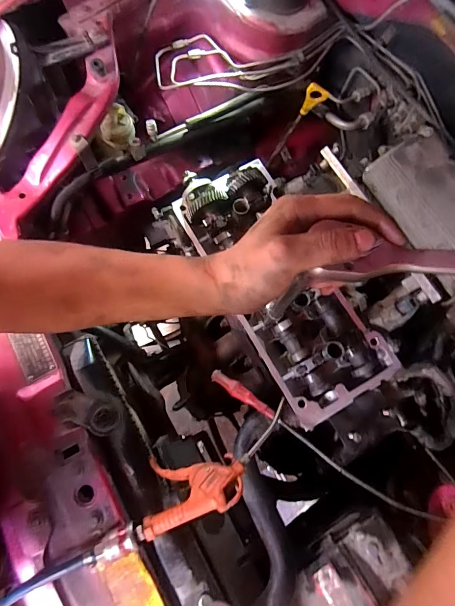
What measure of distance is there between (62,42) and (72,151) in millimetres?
158

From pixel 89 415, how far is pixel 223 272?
0.303 metres

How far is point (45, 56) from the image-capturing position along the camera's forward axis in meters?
0.489

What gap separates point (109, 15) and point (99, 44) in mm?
68

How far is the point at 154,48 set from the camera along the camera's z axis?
0.619 meters

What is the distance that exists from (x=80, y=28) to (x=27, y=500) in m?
0.646

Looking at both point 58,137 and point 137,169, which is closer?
point 58,137

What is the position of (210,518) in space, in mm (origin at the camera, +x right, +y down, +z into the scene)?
(-26, 284, 523)

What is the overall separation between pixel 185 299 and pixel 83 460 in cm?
29.3

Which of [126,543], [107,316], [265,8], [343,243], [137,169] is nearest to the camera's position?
[343,243]

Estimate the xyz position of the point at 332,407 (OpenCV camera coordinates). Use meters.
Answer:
(0.152, 0.148, 0.563)

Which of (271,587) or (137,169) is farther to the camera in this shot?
(137,169)

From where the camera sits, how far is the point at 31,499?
444 mm

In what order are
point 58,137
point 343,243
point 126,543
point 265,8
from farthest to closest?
point 265,8
point 58,137
point 126,543
point 343,243

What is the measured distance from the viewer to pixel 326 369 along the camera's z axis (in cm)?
59.0

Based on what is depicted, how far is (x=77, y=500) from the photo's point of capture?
0.442 metres

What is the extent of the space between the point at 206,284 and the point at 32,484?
0.366 metres

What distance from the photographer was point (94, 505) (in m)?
0.440

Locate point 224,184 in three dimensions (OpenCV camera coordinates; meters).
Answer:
(-0.008, -0.210, 0.619)

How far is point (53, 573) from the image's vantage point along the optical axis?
1.353 feet

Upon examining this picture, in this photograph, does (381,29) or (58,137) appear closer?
(58,137)

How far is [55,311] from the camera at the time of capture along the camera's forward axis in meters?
0.289

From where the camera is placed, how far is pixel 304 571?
489mm
